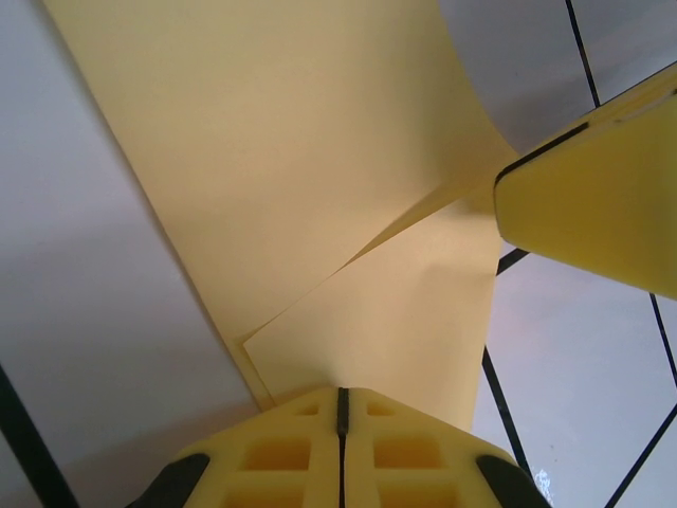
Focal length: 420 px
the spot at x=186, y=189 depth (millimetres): 82
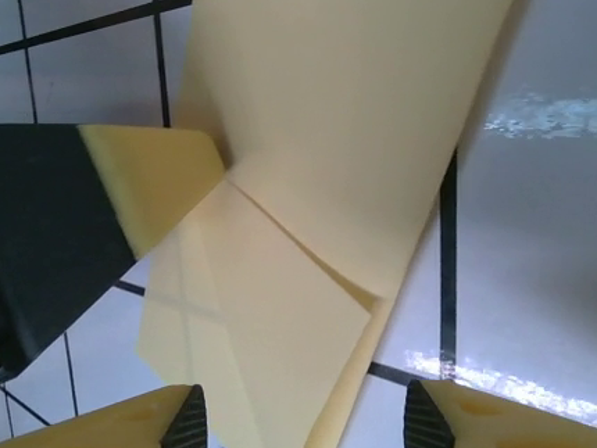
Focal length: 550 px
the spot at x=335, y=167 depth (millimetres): 137
